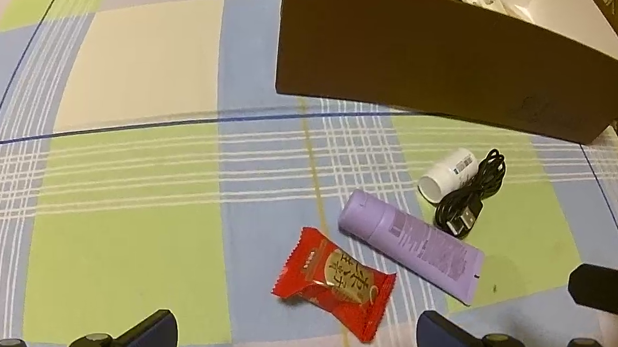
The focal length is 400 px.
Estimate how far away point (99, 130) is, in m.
0.296
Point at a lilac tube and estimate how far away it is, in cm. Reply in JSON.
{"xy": [408, 245], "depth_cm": 25.4}
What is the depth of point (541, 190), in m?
0.315
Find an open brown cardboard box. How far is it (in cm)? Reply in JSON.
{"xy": [443, 64], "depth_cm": 28.1}
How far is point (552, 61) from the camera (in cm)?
25.7
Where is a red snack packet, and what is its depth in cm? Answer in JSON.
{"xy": [335, 288], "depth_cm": 22.7}
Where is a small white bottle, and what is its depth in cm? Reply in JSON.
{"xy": [447, 172], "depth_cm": 27.9}
